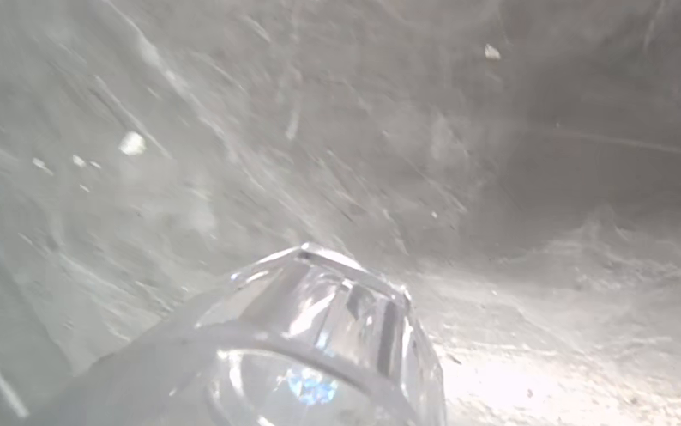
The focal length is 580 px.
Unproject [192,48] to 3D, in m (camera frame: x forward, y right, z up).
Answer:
(0.273, -0.062, 0.067)

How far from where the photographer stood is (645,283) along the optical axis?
187 mm

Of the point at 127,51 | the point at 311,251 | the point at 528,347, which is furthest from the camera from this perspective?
the point at 127,51

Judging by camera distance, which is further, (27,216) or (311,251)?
(27,216)

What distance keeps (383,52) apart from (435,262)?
79mm

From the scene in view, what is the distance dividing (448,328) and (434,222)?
0.040 meters

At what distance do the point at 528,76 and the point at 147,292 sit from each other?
0.674 feet

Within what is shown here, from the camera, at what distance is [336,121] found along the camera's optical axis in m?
0.241

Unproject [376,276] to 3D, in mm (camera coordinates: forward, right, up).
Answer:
(239, 17, -24)

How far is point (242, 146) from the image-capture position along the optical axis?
0.266 m

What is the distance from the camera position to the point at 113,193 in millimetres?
306

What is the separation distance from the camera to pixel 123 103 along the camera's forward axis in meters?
0.297

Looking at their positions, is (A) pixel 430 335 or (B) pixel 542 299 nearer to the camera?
(B) pixel 542 299

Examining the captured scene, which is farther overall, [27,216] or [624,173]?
[27,216]

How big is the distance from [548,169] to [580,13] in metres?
0.051

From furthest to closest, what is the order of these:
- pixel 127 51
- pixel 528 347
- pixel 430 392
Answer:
1. pixel 127 51
2. pixel 430 392
3. pixel 528 347

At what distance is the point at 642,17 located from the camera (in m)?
0.181

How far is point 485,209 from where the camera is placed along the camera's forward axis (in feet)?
0.700

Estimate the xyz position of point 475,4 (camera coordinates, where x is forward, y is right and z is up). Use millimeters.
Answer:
(209, 51, 70)

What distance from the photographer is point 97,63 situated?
302 mm

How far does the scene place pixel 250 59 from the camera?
0.849 ft

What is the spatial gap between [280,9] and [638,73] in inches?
5.65
